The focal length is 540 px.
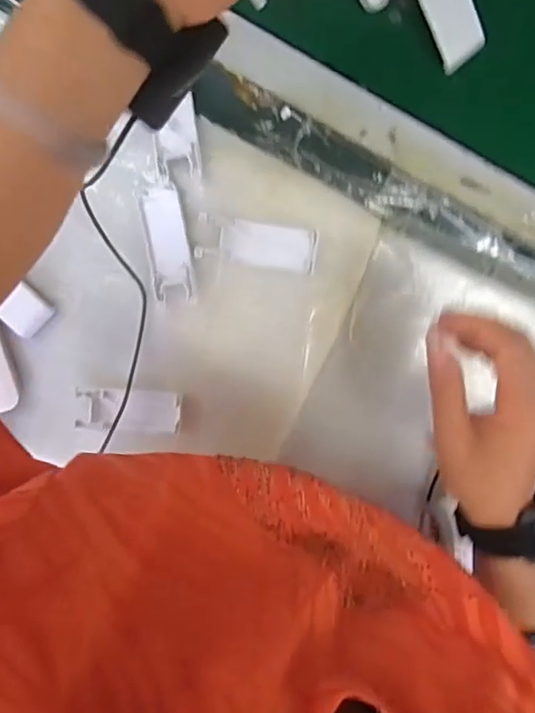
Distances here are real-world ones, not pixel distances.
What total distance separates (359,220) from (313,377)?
0.492ft

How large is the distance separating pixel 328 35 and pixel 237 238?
0.20m

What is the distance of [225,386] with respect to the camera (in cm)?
49.9

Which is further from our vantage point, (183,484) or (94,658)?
(183,484)

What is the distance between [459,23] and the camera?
0.44 meters

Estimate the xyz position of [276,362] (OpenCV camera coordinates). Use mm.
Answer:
(9, 6, 498)

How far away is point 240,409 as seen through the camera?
0.50m

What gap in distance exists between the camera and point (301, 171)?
0.48 metres

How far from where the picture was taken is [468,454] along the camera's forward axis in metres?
0.32

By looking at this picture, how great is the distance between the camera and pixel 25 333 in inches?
19.99

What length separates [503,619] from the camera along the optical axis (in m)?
0.28

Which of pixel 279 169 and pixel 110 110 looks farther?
pixel 279 169

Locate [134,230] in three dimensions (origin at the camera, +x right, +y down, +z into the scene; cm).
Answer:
(-11.7, -11.2, 47.7)

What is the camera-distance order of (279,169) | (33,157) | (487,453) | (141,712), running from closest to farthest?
(141,712) < (33,157) < (487,453) < (279,169)

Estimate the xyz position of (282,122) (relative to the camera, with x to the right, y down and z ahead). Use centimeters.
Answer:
(1.3, -20.8, 47.3)

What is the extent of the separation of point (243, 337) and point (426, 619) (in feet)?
0.94

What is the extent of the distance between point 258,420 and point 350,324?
12.3 cm

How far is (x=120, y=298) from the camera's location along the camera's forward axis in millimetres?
488

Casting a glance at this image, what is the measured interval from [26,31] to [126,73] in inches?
1.85

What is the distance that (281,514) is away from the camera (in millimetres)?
290

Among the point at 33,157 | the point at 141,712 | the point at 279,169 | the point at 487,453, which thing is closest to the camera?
the point at 141,712

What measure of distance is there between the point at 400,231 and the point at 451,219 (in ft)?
0.15

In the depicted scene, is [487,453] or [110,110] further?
[487,453]
